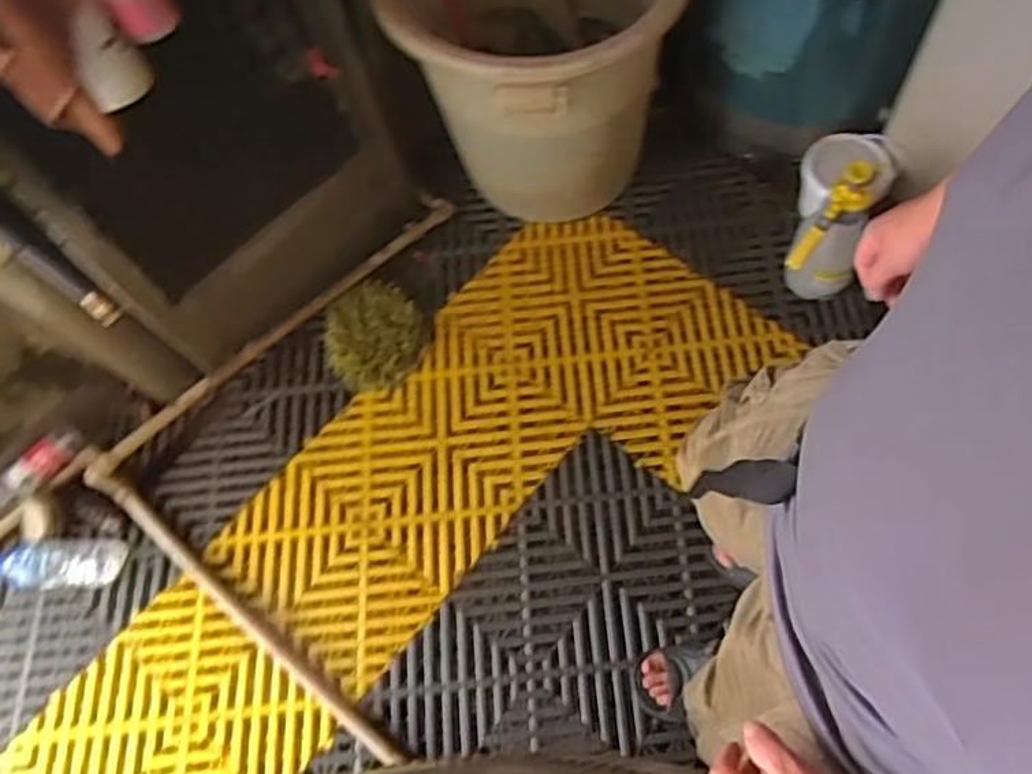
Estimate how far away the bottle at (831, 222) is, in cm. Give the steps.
Endpoints: (854, 160), (815, 301)
Physical size ≈ 27.0 cm
Size in pixels = √((854 - 815)² + (301 - 160)²) = 146 px
Focal length ≈ 810 px
Depth = focal length · physical size / size in pixels = 810 · 27.0 / 146 = 149.8 cm
